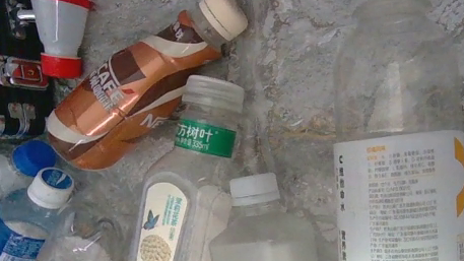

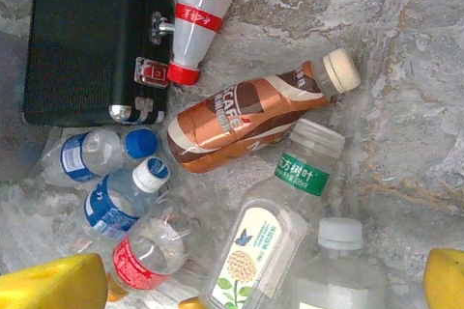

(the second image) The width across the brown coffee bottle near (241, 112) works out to 0.06 m.
